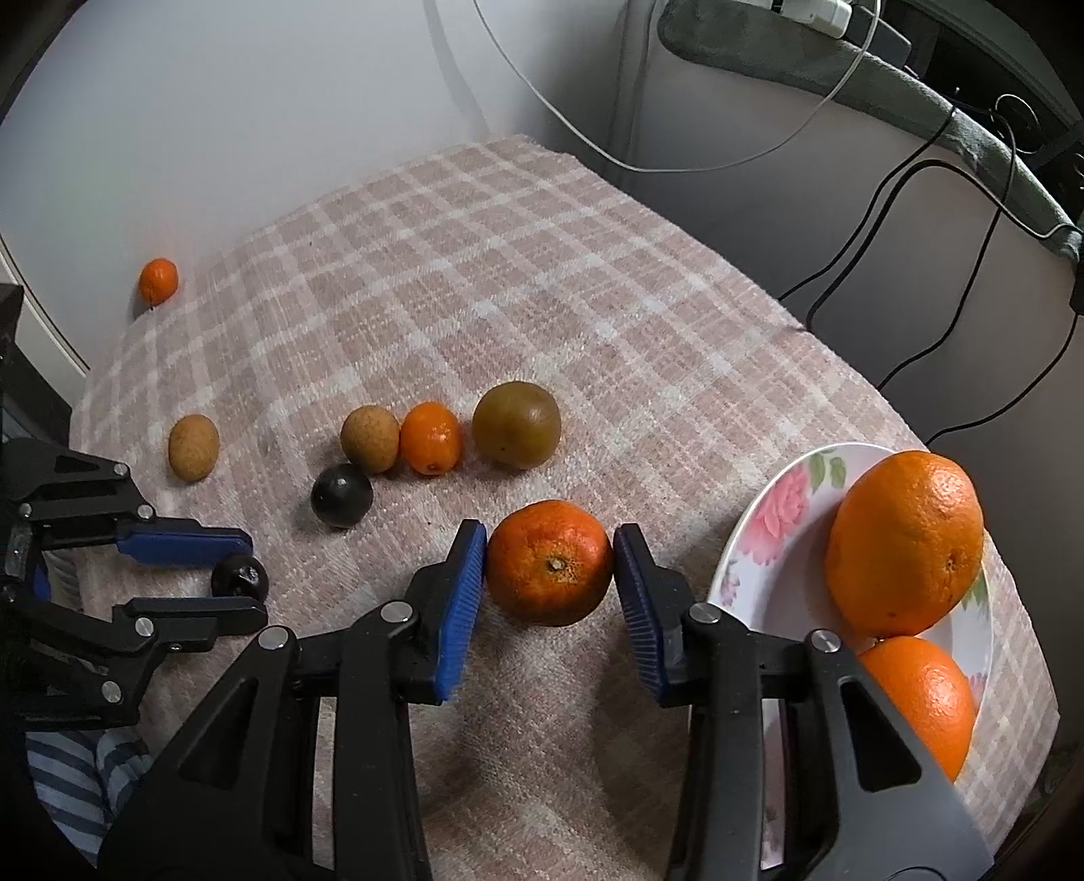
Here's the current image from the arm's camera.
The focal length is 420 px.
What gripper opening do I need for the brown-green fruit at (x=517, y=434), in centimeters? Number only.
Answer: 3.3
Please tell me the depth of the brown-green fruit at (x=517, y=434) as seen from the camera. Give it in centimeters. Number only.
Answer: 14.7
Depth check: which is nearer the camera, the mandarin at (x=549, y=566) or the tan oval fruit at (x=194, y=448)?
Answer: mandarin
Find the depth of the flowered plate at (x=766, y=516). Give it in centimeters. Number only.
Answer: 12.6
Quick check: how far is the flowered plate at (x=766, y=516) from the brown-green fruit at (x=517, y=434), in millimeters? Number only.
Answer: 92
